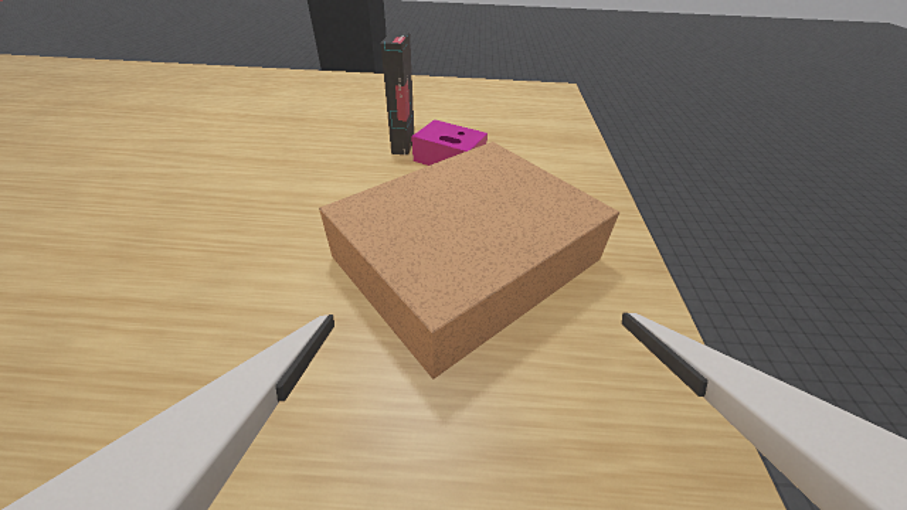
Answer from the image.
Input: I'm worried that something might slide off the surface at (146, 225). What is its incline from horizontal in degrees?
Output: 0°
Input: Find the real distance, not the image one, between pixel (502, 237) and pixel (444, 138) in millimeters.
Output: 200 mm
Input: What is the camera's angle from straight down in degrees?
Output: 46°
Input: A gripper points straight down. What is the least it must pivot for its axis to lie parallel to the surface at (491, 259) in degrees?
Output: 90°
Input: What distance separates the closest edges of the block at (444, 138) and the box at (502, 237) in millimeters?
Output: 27 mm
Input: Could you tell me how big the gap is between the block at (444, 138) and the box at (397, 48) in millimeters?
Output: 11 mm
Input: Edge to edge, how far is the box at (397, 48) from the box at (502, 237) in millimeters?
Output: 104 mm
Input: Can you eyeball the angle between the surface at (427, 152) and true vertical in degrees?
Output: 0°
